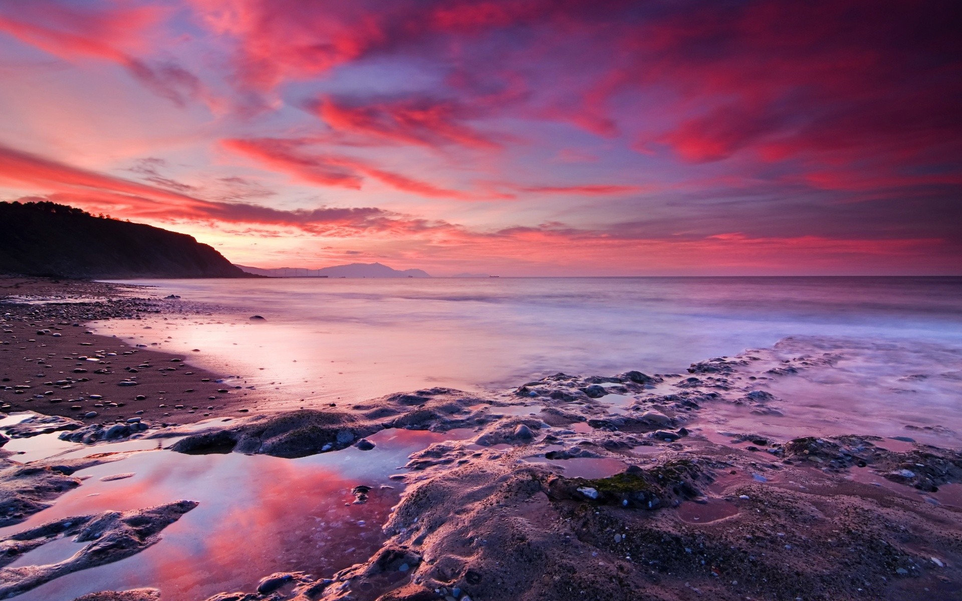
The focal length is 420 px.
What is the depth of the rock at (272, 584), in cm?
250.2
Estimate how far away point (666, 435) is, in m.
4.95
